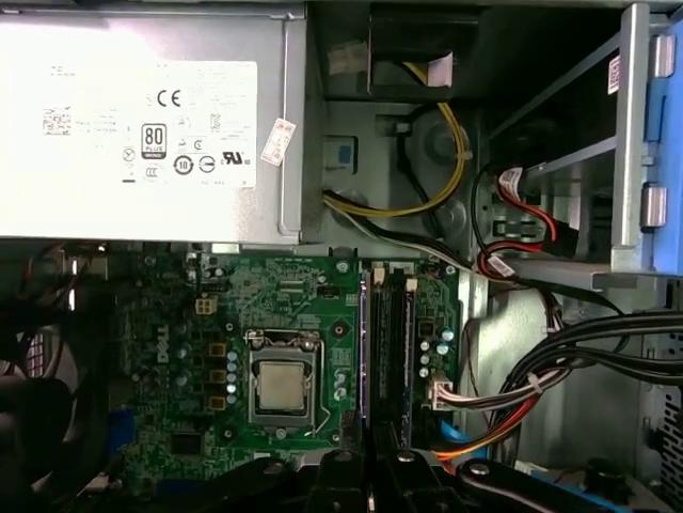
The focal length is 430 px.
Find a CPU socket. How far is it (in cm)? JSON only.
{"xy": [283, 355], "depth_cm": 28.3}
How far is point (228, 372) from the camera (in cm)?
28.9
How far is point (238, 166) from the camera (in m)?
0.144
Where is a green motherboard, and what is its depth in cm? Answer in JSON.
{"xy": [238, 358], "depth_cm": 28.8}
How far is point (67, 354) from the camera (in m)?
0.210
